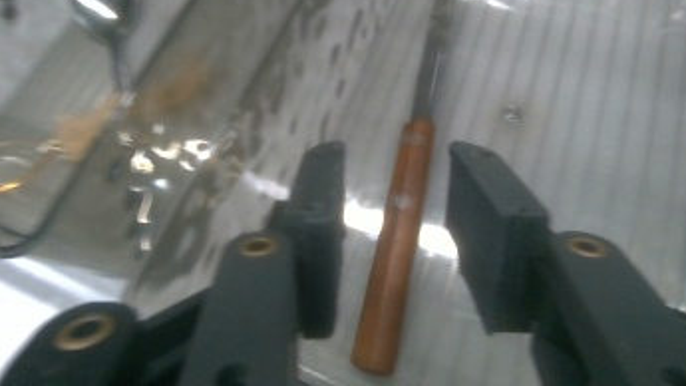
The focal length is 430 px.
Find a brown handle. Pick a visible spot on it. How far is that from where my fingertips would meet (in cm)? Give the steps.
Where the fingertips would meet: pixel (391, 173), depth ≈ 11.2 cm
Brown handle: pixel (374, 347), depth ≈ 15.4 cm
Forward = object depth − fingertip depth = 15.4 − 11.2 = 4.2 cm
Right of the fingertips ≈ -0.3 cm
Down from the fingertips ≈ 6.5 cm
Distance = √(forward² + right² + down²) = √(4.2² + (-0.3)² + 6.5²) = 7.7 cm
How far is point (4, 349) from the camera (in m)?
0.180
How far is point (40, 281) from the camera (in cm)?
19.2
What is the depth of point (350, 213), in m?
0.185
